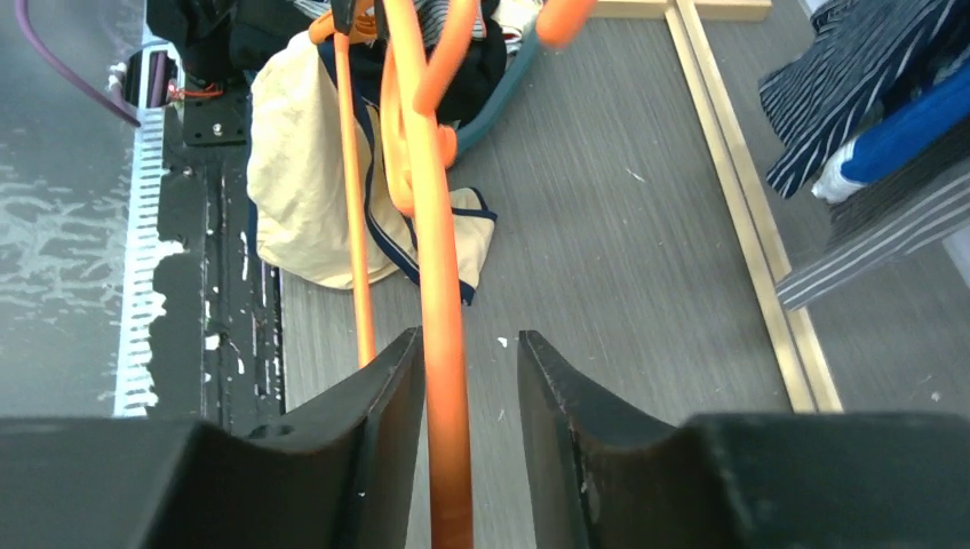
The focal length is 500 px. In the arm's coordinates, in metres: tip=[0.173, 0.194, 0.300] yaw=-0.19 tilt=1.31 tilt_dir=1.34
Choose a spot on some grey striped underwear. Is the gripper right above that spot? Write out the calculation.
Grey striped underwear: at (907, 211)
Going straight down, the gripper lands at: (427, 448)
Error right in the picture ~ 0.231 m
Error up in the picture ~ 0.090 m
Picture right, in the arm's axes = (cos(yaw), sin(yaw)) = (cos(-0.19), sin(-0.19)) = (0.982, -0.189)
Picture up, in the arm's axes = (-sin(yaw), cos(yaw)) = (0.189, 0.982)
Move = error right * picture right + error up * picture up = 0.231 * (0.982, -0.189) + 0.090 * (0.189, 0.982) = (0.244, 0.045) m
Target = tip + move = (0.173, 0.194) + (0.244, 0.045) = (0.417, 0.239) m
Length of the move = sqrt(0.244**2 + 0.045**2) = 0.248 m
Lined up (within 0.02 m)? 0.248 >= 0.02, so no
